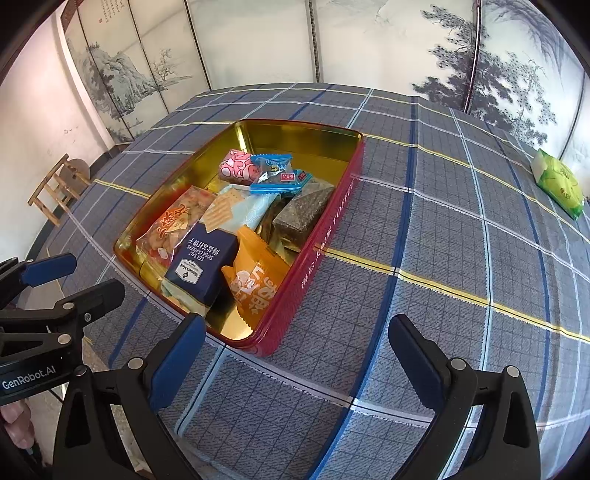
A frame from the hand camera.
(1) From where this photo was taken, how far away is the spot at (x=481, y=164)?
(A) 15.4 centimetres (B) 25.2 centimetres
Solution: B
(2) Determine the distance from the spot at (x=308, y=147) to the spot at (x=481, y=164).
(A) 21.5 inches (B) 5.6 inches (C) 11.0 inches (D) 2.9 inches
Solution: C
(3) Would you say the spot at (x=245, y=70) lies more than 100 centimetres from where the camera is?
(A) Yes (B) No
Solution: B
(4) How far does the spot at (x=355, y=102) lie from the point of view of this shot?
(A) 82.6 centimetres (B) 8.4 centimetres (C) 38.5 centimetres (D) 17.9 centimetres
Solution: C
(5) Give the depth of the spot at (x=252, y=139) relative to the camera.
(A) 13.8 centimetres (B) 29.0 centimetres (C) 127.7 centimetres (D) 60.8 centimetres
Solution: B
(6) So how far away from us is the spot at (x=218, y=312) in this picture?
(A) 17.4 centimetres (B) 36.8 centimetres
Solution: A
